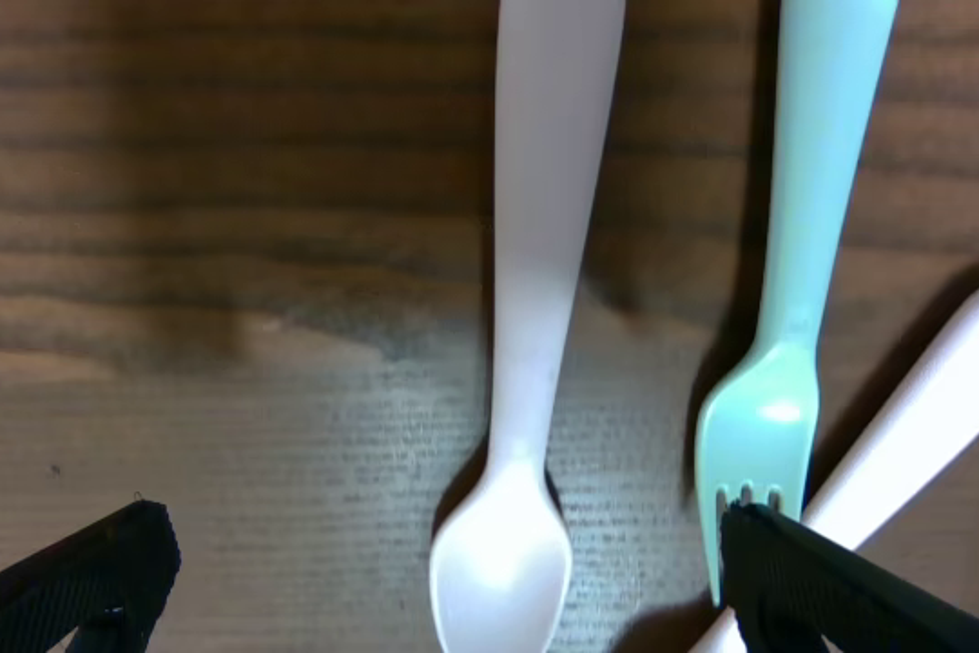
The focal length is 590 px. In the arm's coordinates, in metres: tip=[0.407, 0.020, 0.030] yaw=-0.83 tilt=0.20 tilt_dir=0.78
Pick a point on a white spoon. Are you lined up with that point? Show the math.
White spoon: pixel (954, 392)
Going straight down, the gripper lands at: (438, 433)
Offset right in the image ≈ 0.108 m
Offset up in the image ≈ 0.014 m
Image right, in the arm's axes = (cos(yaw), sin(yaw)) = (cos(-0.83), sin(-0.83)) = (0.675, -0.738)
Image up, in the arm's axes = (-sin(yaw), cos(yaw)) = (0.738, 0.675)
Move = offset right × image right + offset up × image up = 0.108 × (0.675, -0.738) + 0.014 × (0.738, 0.675) = (0.083, -0.070) m
Goal = tip + move = (0.407, 0.020) + (0.083, -0.070) = (0.490, -0.050) m
Length of the move = √(0.083² + (-0.070)²) = 0.109 m
Lined up (within 0.02 m)? 0.109 ≥ 0.02, so no
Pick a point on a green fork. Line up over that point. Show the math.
Green fork: pixel (760, 409)
Going straight down, the gripper lands at: (438, 433)
Offset right in the image ≈ 0.068 m
Offset up in the image ≈ 0.009 m
Image right, in the arm's axes = (cos(yaw), sin(yaw)) = (cos(-0.83), sin(-0.83)) = (0.675, -0.738)
Image up, in the arm's axes = (-sin(yaw), cos(yaw)) = (0.738, 0.675)
Move = offset right × image right + offset up × image up = 0.068 × (0.675, -0.738) + 0.009 × (0.738, 0.675) = (0.053, -0.044) m
Goal = tip + move = (0.407, 0.020) + (0.053, -0.044) = (0.460, -0.024) m
Length of the move = √(0.053² + (-0.044)²) = 0.069 m
Lined up before the move (within 0.02 m)? 0.069 ≥ 0.02, so no
